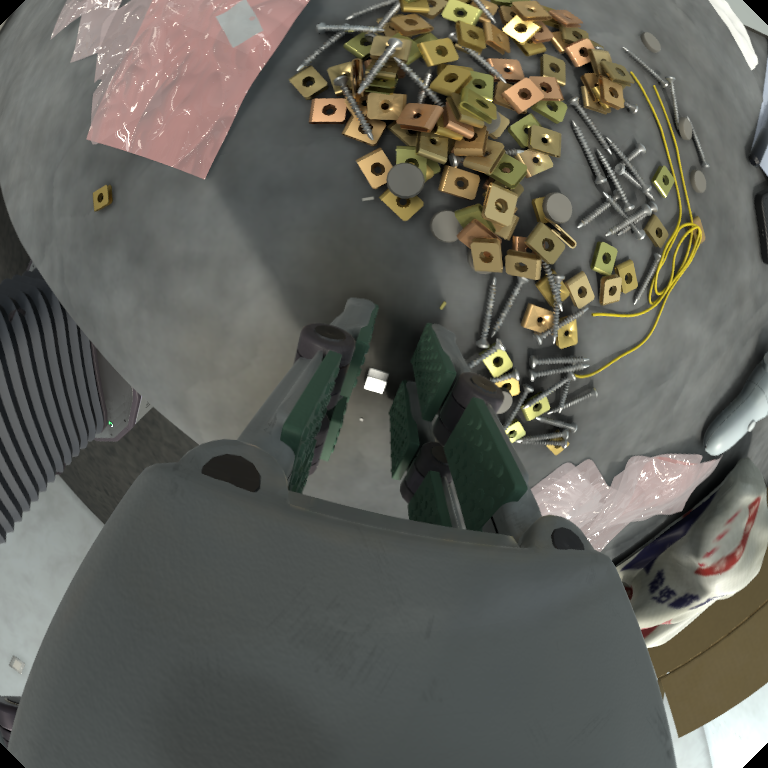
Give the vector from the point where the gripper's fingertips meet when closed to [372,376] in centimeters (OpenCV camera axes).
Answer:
(-0.5, -0.3, 2.6)

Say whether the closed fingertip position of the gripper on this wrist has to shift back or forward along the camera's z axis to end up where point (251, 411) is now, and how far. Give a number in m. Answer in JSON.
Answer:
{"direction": "forward", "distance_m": 0.039}

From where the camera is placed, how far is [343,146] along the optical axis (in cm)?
10.6

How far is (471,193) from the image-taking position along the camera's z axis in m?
0.111

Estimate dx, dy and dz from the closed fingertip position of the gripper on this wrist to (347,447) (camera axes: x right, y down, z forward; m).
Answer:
(-0.021, 0.037, 0.049)

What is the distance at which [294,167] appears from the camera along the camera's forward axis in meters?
0.111

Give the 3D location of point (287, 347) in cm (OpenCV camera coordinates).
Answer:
(-4.8, -1.8, 15.1)

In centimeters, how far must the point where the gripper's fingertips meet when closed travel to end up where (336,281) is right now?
5.0

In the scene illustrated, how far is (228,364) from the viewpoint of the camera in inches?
6.07

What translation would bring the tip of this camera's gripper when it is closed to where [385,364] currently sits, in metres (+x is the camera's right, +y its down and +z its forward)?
(0.001, -0.008, 0.024)

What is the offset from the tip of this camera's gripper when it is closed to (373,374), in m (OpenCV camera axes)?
(-0.005, -0.004, 0.025)

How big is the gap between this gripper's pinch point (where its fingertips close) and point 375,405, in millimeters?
37

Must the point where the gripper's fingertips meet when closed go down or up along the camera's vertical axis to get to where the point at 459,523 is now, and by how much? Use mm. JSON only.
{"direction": "down", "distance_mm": 44}

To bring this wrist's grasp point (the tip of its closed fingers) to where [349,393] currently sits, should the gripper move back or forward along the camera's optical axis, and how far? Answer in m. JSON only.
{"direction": "back", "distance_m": 0.030}

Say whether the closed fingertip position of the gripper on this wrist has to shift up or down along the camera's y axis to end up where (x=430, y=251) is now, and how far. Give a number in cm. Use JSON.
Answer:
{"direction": "up", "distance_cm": 5.6}

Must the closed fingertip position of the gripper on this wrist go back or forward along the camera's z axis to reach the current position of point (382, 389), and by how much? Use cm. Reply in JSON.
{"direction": "forward", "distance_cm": 2.5}

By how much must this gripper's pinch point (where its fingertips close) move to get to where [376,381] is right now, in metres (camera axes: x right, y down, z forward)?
(-0.003, 0.000, 0.023)
